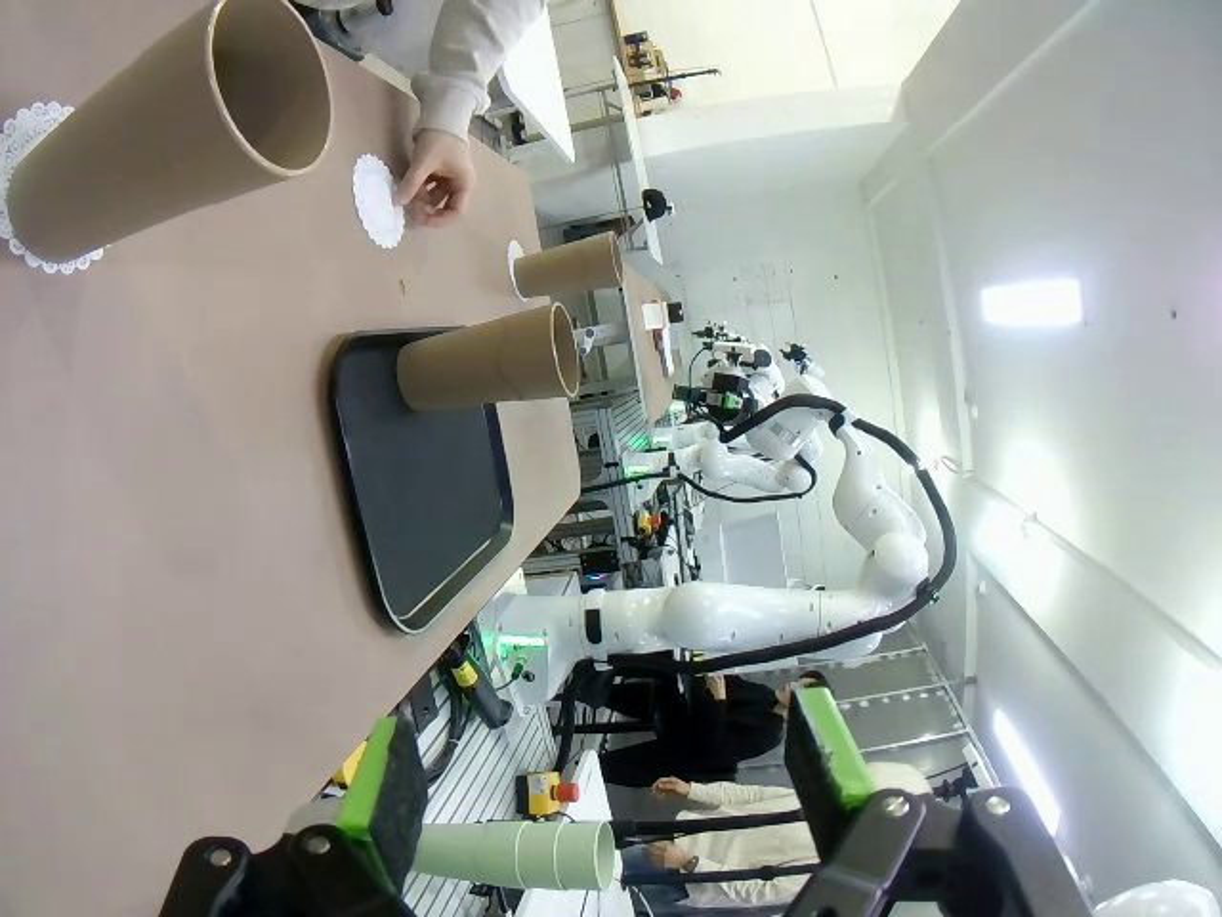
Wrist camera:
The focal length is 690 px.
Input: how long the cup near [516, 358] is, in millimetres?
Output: 165 millimeters
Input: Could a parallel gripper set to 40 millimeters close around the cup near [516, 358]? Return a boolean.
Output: false
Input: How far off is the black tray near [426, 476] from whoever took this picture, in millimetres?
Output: 661 millimeters
